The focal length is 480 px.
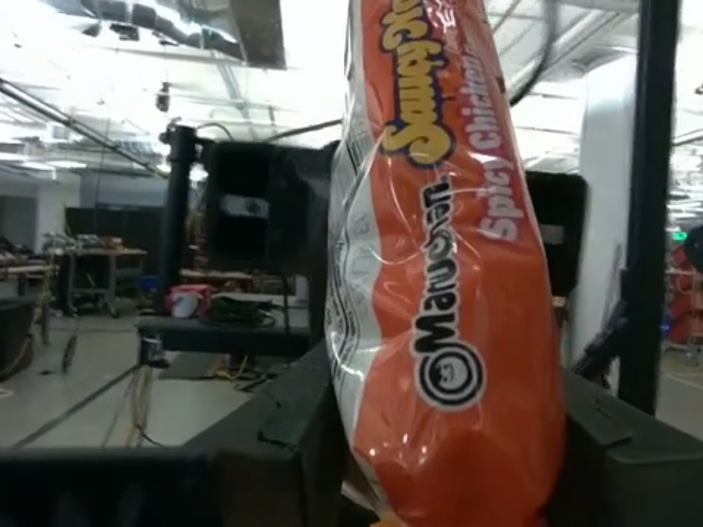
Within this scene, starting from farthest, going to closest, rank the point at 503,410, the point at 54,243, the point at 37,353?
the point at 54,243, the point at 37,353, the point at 503,410

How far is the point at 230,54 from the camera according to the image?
3.567 m

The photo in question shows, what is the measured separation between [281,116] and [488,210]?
4.879m

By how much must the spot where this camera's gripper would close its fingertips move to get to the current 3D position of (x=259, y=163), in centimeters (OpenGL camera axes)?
(-5.9, 6.8, -12.3)

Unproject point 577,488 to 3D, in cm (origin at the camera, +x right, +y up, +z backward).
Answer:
(3.1, -3.0, -6.2)

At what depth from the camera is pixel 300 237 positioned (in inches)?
8.51

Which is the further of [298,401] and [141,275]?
[141,275]

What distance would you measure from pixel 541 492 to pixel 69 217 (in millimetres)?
5549

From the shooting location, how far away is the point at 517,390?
65 millimetres

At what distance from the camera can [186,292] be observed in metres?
0.956

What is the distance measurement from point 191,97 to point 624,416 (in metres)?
5.079

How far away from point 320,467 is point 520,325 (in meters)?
0.036

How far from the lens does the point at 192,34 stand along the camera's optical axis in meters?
3.404

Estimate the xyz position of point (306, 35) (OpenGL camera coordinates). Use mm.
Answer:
(-319, 1642, -3444)

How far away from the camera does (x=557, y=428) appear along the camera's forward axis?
64 millimetres

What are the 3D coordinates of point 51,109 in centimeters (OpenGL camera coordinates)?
(-284.3, 146.8, -463.0)

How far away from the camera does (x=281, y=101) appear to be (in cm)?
456.7

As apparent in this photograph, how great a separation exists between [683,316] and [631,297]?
4.859 meters

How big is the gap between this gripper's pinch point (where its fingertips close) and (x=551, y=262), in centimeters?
15.7

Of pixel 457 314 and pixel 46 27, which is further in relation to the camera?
pixel 46 27

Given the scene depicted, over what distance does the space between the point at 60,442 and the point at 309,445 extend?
314.8cm

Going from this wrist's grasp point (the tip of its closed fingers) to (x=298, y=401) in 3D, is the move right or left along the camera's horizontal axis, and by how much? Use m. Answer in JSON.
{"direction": "left", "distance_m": 0.023}

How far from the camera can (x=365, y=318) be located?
0.247 ft

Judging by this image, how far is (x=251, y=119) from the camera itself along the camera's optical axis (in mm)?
4673

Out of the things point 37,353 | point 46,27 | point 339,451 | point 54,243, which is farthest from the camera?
point 54,243

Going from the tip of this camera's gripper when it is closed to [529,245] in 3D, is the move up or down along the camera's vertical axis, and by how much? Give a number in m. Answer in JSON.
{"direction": "up", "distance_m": 0.023}

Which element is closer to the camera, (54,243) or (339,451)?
(339,451)
